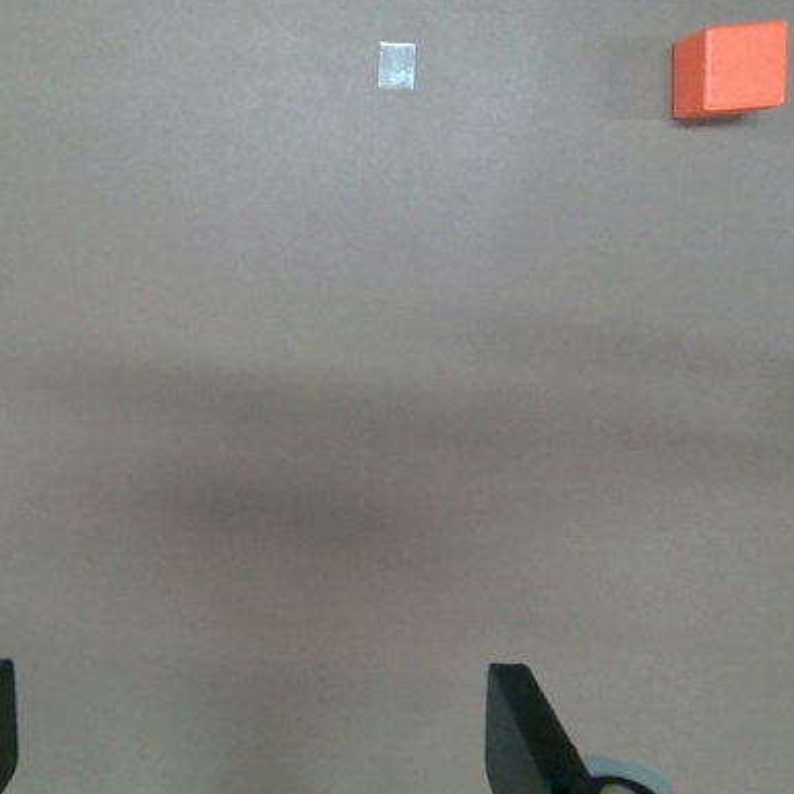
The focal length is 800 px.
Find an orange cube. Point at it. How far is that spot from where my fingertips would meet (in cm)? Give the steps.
Where the fingertips would meet: at (253, 682), depth ≈ 16.4 cm
Orange cube: at (733, 69), depth ≈ 49.2 cm
Ahead = object depth - fingertip depth = 49.2 - 16.4 = 32.8 cm
Right of the fingertips ≈ 27.6 cm
Down from the fingertips ≈ -25.4 cm
Distance = √(ahead² + right² + down²) = √(32.8² + 27.6² + (-25.4)²) = 49.8 cm
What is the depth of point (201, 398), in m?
0.600
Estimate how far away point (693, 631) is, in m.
0.623
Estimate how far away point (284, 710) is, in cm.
65.2
